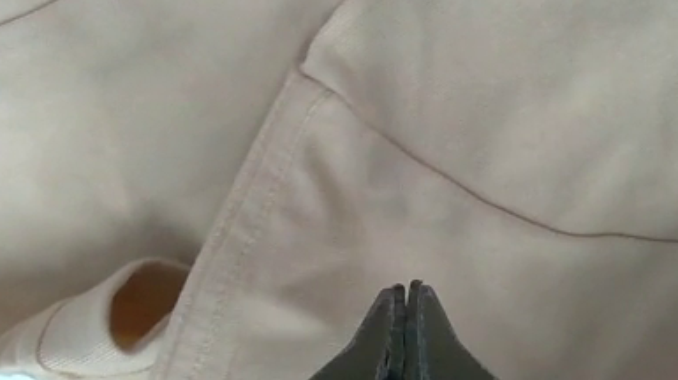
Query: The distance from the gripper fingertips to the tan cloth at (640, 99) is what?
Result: 2.6in.
